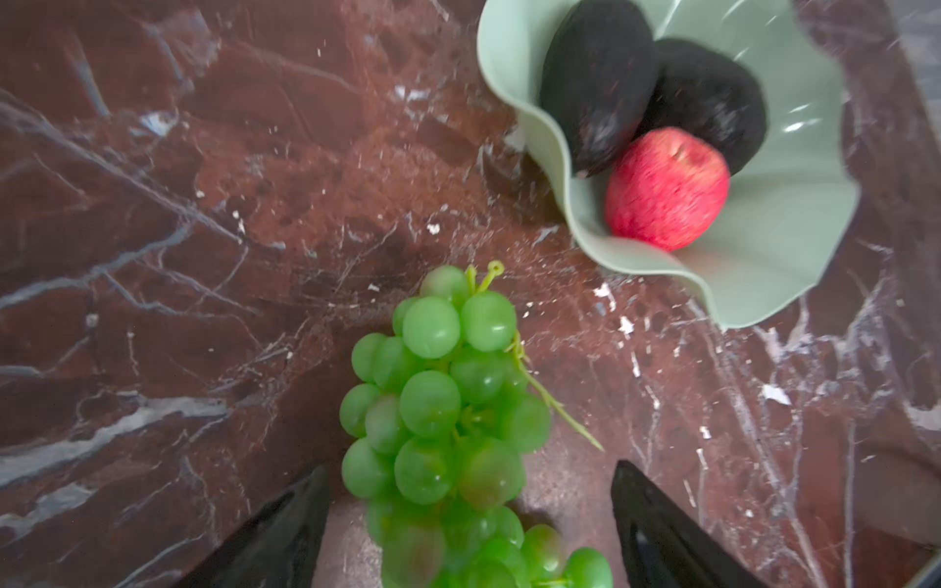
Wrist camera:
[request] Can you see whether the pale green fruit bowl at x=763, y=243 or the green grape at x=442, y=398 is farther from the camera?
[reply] the pale green fruit bowl
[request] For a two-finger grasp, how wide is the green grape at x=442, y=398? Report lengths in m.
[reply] 0.018 meters
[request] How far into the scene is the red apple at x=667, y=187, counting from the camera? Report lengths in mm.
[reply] 159 millimeters
